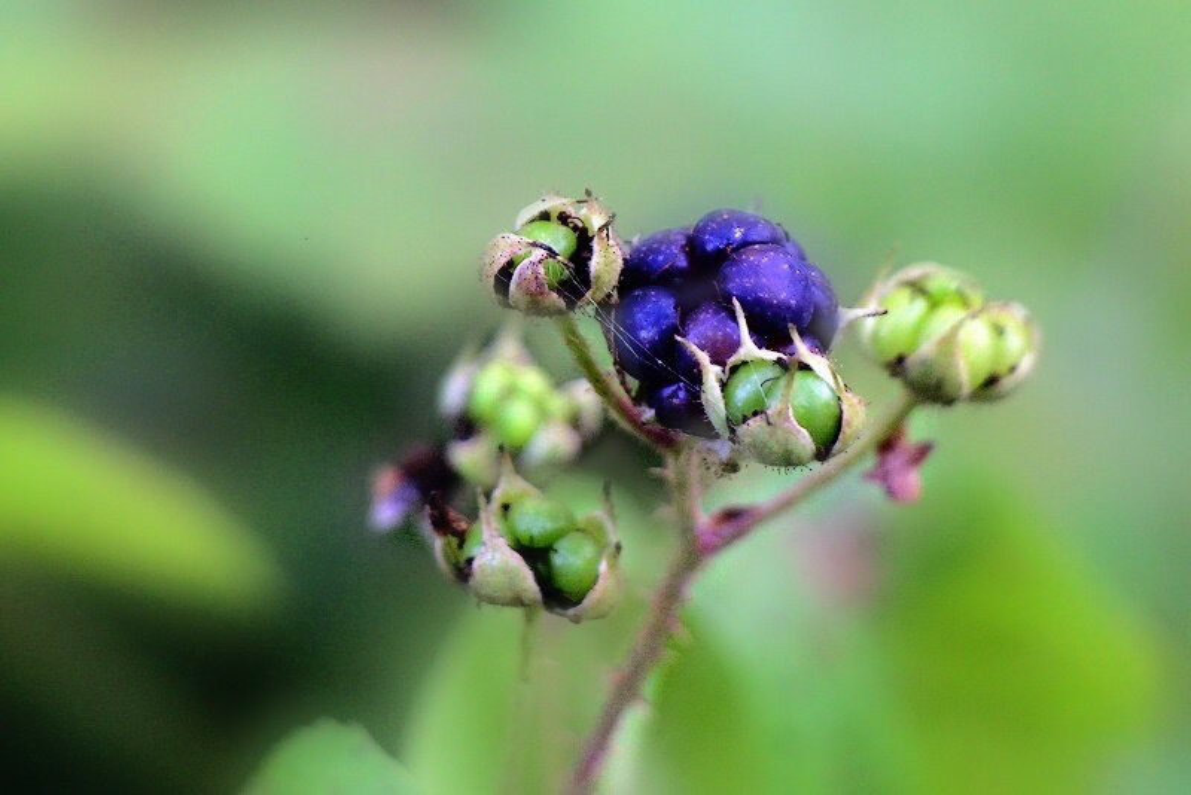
From the camera, how far is the side branch at (803, 487), in mm?
The depth is 110 millimeters.
